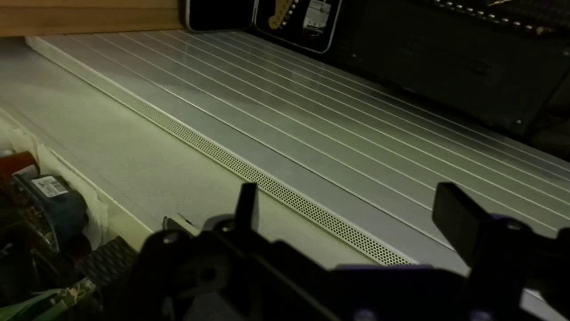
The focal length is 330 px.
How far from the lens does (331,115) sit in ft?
2.804

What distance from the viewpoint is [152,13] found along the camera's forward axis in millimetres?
1109

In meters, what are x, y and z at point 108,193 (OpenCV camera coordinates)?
(-0.278, 0.050, 0.508)

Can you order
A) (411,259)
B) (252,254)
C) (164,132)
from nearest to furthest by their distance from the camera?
1. (252,254)
2. (411,259)
3. (164,132)

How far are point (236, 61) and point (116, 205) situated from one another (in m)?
0.699

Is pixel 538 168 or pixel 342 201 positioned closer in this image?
pixel 342 201

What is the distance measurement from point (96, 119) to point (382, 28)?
2.352 feet

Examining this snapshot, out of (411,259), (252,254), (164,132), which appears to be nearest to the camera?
(252,254)

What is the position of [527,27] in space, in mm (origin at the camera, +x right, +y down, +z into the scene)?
(520, -291, 709)

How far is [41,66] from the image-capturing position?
83.4 centimetres

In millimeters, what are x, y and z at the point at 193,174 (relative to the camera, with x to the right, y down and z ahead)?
(-172, 25, 597)

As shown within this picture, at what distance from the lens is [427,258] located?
18.72 inches

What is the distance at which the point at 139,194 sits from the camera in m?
0.524

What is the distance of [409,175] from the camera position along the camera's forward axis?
670 millimetres

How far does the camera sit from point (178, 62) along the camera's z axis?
37.36 inches

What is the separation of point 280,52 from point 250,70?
0.312m

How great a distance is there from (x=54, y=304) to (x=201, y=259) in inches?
18.13

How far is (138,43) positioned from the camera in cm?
101.4

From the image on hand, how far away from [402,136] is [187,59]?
658 mm

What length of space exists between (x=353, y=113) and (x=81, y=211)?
0.672 metres

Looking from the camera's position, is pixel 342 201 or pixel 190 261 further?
pixel 342 201

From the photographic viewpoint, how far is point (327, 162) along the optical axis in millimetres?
644

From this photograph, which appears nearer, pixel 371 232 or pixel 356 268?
pixel 356 268
